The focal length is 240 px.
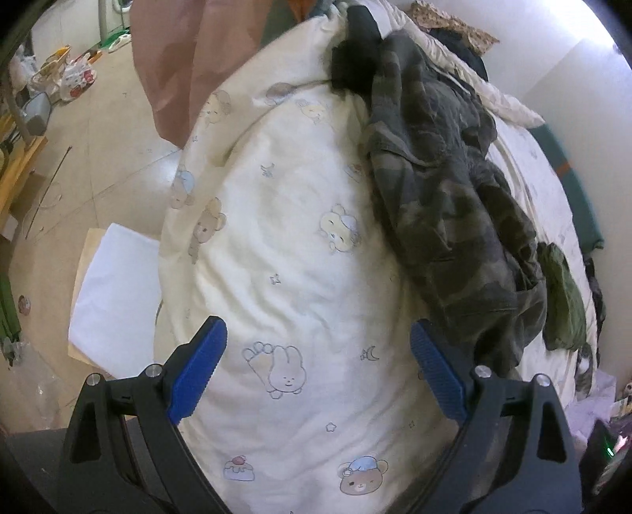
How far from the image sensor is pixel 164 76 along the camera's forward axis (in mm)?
433

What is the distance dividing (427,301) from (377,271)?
0.068 metres

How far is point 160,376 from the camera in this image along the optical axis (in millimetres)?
63

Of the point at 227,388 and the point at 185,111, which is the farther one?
the point at 185,111

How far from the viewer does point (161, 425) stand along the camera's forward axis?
0.142ft

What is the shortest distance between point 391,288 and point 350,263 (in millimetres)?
54

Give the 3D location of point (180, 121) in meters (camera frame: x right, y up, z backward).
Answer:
(-0.411, 0.399, -0.568)

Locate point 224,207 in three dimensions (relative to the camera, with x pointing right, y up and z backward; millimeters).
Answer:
(-100, 50, -245)

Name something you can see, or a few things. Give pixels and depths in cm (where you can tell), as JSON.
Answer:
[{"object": "olive green garment", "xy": [565, 301]}, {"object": "black cloth", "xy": [356, 59], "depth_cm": 31.7}, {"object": "cream bear-print duvet", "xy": [284, 237], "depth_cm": 23.9}, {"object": "camouflage pants", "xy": [446, 190], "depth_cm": 26.1}, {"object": "white sheet", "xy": [111, 301], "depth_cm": 42.1}]

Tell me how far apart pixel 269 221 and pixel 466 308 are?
221mm

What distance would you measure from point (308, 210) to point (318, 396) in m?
0.184

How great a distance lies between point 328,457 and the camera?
16.5 cm

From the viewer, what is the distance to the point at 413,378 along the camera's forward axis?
8.92 inches

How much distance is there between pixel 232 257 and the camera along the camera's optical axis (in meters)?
0.223

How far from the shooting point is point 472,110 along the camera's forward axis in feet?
1.244

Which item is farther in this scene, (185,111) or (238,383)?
(185,111)

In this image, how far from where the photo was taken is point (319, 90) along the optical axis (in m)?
0.341

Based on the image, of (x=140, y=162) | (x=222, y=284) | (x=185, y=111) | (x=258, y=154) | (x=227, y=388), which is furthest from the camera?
(x=140, y=162)
